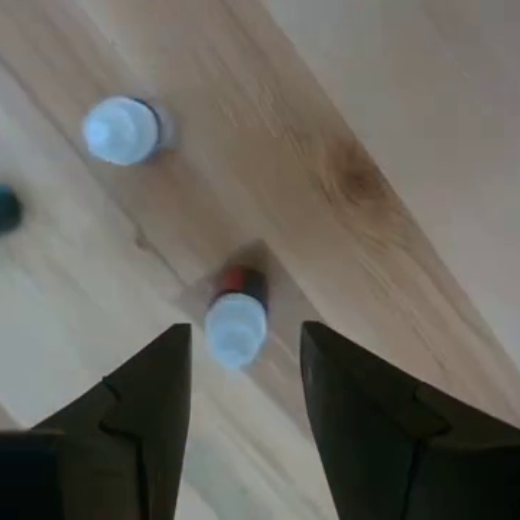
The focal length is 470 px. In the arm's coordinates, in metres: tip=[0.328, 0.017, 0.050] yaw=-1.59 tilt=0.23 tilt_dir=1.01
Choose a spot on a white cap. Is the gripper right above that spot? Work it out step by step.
White cap: at (237, 312)
Where the gripper would land: (260, 314)
Error right in the picture ≈ -0.006 m
Error up in the picture ≈ 0.001 m
Picture right, in the arm's axes = (cos(yaw), sin(yaw)) = (cos(-1.59), sin(-1.59)) = (-0.019, -1.000)
Picture up, in the arm's axes = (-sin(yaw), cos(yaw)) = (1.000, -0.019)
Move = error right · picture right + error up · picture up = -0.006 · (-0.019, -1.000) + 0.001 · (1.000, -0.019) = (0.001, 0.006) m
Goal = tip + move = (0.328, 0.017) + (0.001, 0.006) = (0.329, 0.023) m
Length of the move = √(0.001² + 0.006²) = 0.006 m
Lined up (within 0.02 m)? 0.006 < 0.02, so yes
